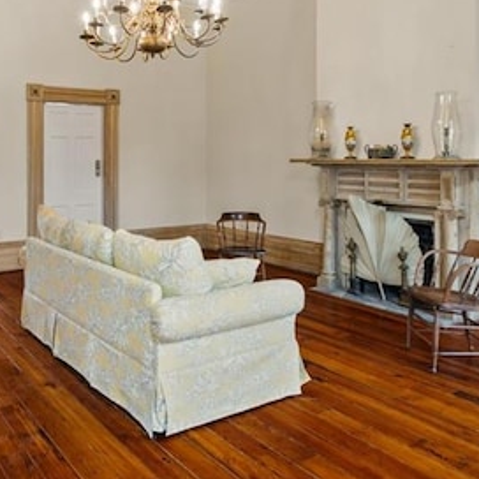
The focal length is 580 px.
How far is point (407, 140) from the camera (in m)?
5.000
